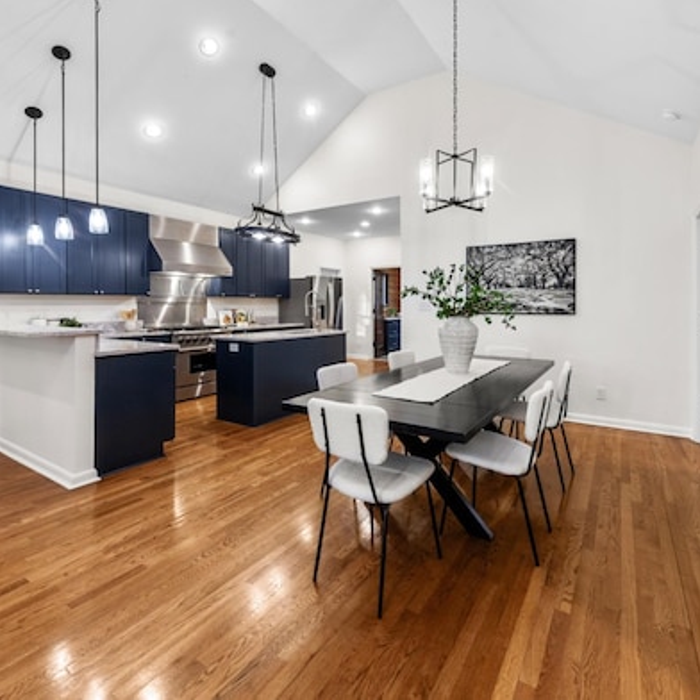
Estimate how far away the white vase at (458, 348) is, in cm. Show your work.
Opposite edges: (458, 316), (458, 374)
Actual span ≈ 37.7 cm
Span in pixels = 374 − 316 = 58 px
Focal length ≈ 440 px
Distance = focal length × actual span ÷ span in pixels = 440 × 37.7 ÷ 58 = 286.0 cm
